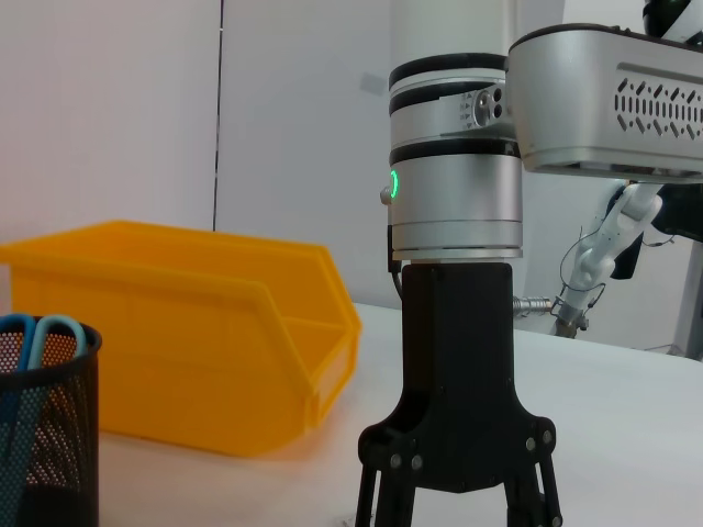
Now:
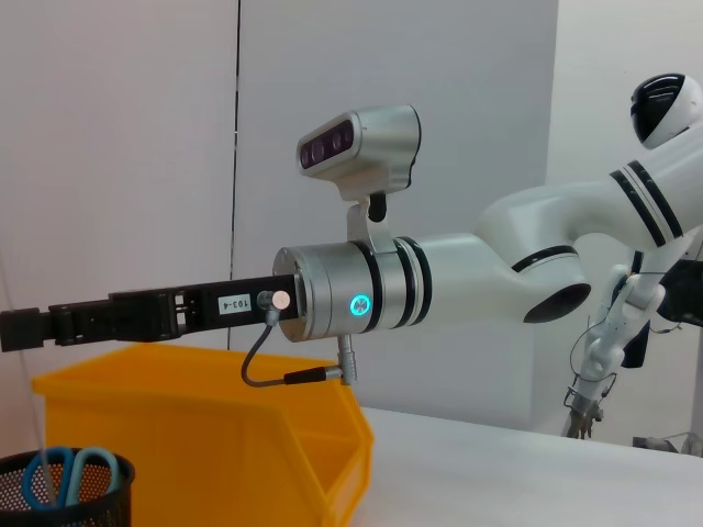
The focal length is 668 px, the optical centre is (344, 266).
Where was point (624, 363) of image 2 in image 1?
[614, 275]
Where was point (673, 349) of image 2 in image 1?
[664, 264]
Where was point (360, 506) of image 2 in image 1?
[346, 393]
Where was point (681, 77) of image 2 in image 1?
out of view
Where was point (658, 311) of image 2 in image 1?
[653, 223]
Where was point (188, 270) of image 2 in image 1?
[170, 152]
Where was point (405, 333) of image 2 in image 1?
hidden
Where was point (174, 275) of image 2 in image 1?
[155, 155]
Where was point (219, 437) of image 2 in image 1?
[198, 313]
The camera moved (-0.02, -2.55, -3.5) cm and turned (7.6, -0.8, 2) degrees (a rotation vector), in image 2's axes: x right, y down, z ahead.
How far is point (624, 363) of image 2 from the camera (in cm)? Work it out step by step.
Same point in image 1: (614, 275)
Lens distortion: small
With the camera's turn undone = (614, 275) rotated by (-7.6, 0.8, -2) degrees = (629, 355)
Parallax in y = 355 - 363 = -8 px, too small to triangulate
Depth ≈ 194.2 cm
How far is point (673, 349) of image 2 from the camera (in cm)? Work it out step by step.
Same point in image 1: (664, 264)
Lens distortion: small
With the camera's turn undone = (664, 264) rotated by (-7.6, 0.8, -2) degrees = (679, 342)
Parallax in y = 342 - 349 = -7 px, too small to triangulate
Depth ≈ 226.8 cm
